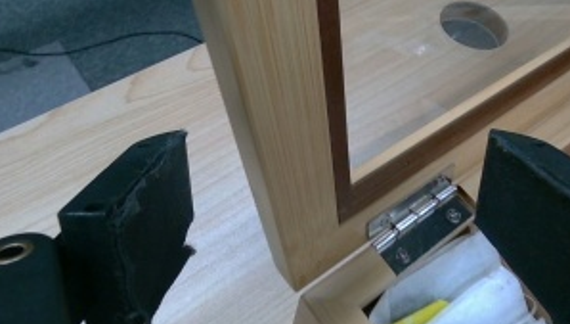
1. Say the depth of the point at (115, 23). Measure in centimeters.
121.1 centimeters
2. I need to know which is nearer the camera, the point at (16, 138) or the point at (526, 244).
the point at (526, 244)
3. Tell me if the point at (379, 119) is nearer to the camera than 40 centimeters.
yes
4. Could you work out the distance between the point at (115, 23) and the point at (456, 278)? Measure in centimeters.
127.1 centimeters
5. Looking at this photo, what's the depth of the point at (146, 58)? Measure in centimeters.
114.8 centimeters
6. Which has the larger depth value, the point at (456, 278) or the point at (375, 69)?
the point at (375, 69)
